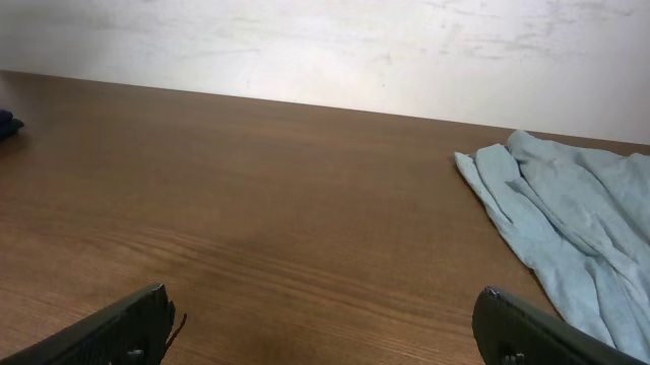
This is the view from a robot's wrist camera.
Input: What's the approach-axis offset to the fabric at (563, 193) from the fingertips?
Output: 27.1 cm.
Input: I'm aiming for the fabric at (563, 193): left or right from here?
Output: Right.
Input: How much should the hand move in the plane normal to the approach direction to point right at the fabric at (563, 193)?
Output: 27.9 cm to the right, 9.9 cm down.
